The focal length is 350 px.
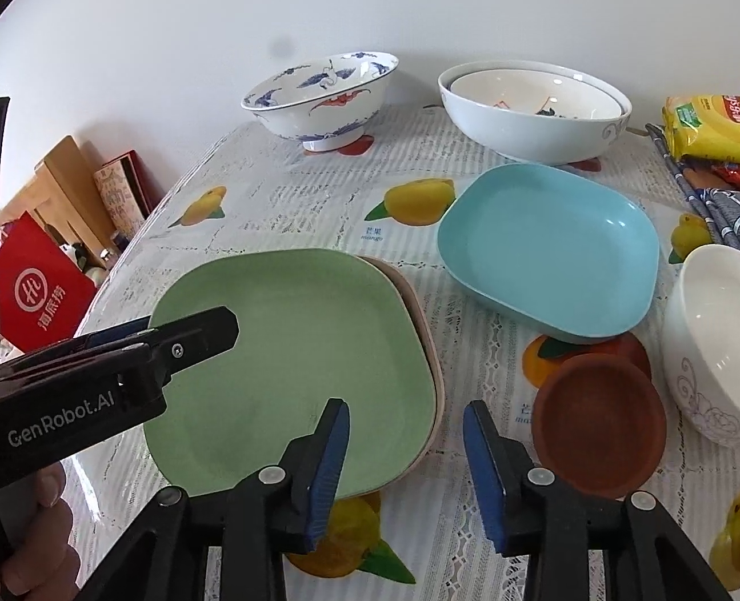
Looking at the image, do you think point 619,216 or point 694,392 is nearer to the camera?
point 694,392

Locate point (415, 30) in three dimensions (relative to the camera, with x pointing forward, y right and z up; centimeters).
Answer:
(35.3, 4.7, 34.9)

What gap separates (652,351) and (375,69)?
417 mm

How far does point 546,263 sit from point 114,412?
243 millimetres

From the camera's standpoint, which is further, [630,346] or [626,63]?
[626,63]

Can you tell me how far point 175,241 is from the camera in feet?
1.091

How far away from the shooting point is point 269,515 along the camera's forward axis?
0.204ft

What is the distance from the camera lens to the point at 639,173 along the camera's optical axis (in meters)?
0.267

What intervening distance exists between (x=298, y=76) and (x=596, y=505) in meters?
0.505

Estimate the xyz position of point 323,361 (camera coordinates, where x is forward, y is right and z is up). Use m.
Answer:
(0.170, -0.023, -0.029)

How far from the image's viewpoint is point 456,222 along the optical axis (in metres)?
0.230

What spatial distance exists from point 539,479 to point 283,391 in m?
0.134

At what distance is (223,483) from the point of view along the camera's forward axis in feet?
0.450

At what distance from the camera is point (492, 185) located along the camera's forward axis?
247 mm

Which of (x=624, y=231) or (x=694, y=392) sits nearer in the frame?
(x=694, y=392)

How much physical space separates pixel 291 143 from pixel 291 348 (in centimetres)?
33.2

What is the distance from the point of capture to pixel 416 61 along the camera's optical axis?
386 millimetres

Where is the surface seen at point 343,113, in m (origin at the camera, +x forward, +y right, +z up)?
(0.313, -0.030, 0.184)

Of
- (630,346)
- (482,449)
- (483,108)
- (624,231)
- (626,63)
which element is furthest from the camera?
(626,63)

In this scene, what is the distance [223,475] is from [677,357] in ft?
0.736

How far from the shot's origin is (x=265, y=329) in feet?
0.581

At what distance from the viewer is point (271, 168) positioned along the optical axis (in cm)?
37.8

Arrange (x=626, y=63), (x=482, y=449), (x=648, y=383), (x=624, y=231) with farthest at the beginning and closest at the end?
(x=626, y=63) → (x=624, y=231) → (x=648, y=383) → (x=482, y=449)
